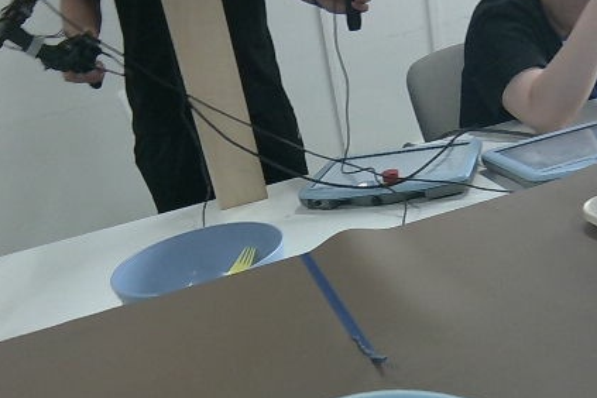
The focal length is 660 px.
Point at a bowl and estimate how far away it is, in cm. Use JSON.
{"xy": [192, 257], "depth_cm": 80.9}
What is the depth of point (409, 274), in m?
0.573
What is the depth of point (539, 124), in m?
1.234
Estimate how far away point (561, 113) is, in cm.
120.0
